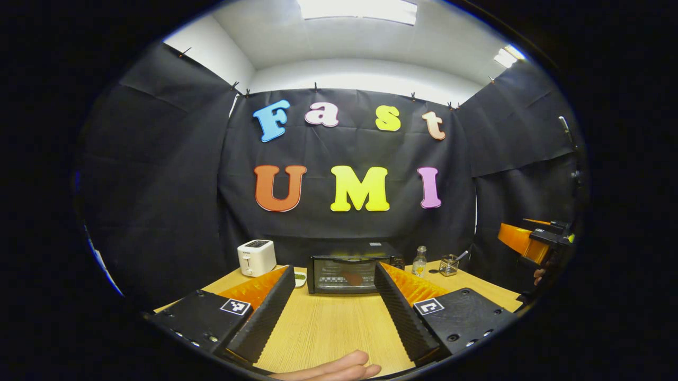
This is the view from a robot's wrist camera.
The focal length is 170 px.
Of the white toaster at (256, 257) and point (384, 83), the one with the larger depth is point (384, 83).
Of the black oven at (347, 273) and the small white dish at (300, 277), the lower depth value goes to the black oven.
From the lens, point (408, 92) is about 1.108 m away.
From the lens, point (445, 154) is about 0.934 m away.
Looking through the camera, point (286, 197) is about 0.912 m away.
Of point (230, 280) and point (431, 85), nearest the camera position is point (230, 280).
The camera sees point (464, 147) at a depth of 0.941 m.
